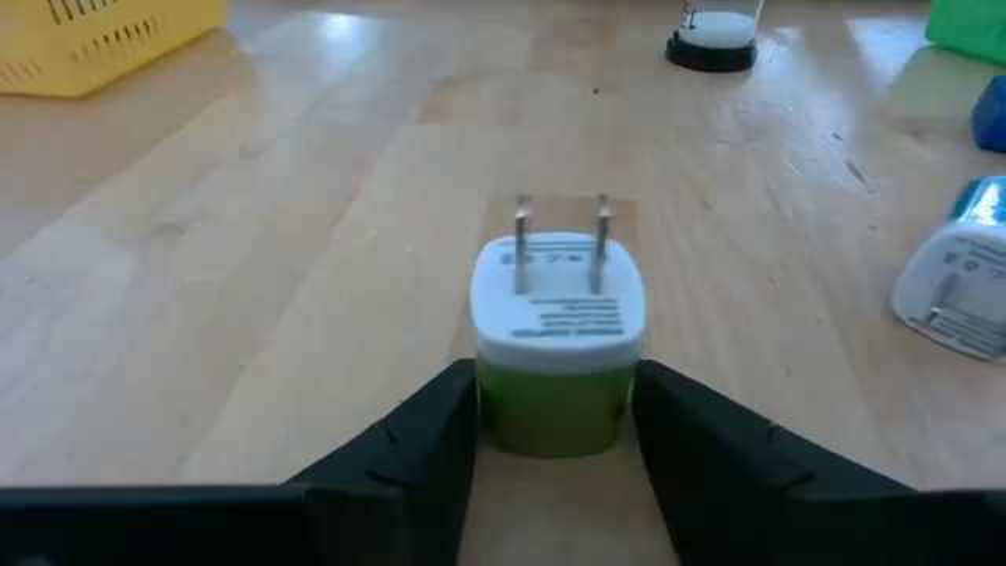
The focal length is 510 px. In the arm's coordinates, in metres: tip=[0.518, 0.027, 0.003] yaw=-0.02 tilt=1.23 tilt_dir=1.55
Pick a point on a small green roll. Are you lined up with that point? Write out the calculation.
Small green roll: at (558, 393)
Where the gripper would land if lowered straight down: (554, 377)
Gap right in the image ≈ -0.002 m
Gap up in the image ≈ -0.017 m
Image right, in the arm's axes = (cos(yaw), sin(yaw)) = (cos(-0.02), sin(-0.02)) = (1.000, -0.020)
Image up, in the arm's axes = (-sin(yaw), cos(yaw)) = (0.020, 1.000)
Move = gap right · image right + gap up · image up = -0.002 · (1.000, -0.020) + (-0.017) · (0.020, 1.000) = (-0.002, -0.017) m
New position = tip + move = (0.518, 0.027) + (-0.002, -0.017) = (0.516, 0.010) m
Distance to move = √((-0.002)² + (-0.017)²) = 0.017 m
Lined up (within 0.02 m)? 0.017 < 0.02, so yes
